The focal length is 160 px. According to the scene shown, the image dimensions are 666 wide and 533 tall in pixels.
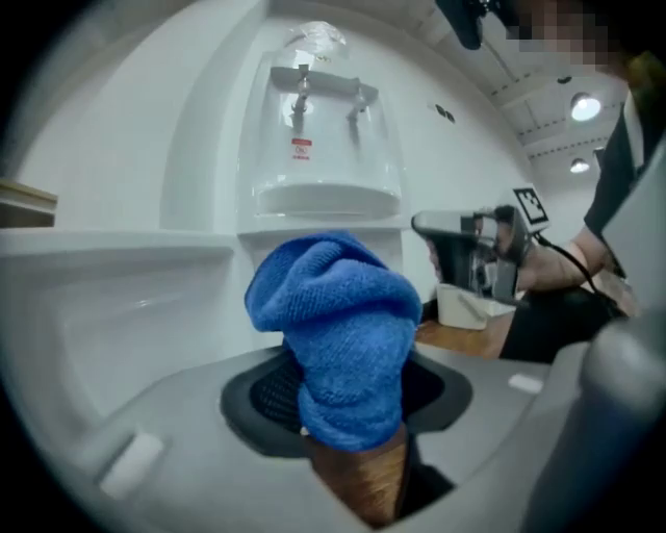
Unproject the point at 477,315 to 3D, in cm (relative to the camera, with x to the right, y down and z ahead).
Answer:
(56.4, 20.4, 49.3)

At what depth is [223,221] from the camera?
0.396 metres

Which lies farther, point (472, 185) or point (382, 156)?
point (472, 185)

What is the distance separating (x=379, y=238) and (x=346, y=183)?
130 mm

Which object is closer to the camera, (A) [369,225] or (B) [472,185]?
(A) [369,225]

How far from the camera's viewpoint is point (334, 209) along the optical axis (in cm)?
21.0

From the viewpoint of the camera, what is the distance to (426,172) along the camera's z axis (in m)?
0.657

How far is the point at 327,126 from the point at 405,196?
0.666 ft

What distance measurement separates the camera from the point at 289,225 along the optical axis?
0.648ft

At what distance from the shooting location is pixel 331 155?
248 mm

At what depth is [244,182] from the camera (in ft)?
0.584

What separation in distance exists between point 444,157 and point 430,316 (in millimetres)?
906

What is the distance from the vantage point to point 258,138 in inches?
7.28

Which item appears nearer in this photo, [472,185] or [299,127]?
[299,127]

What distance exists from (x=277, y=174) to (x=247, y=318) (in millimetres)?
219

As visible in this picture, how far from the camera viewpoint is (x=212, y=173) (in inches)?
14.29

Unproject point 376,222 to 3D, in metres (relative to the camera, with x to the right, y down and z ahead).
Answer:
(0.062, -0.070, 0.243)
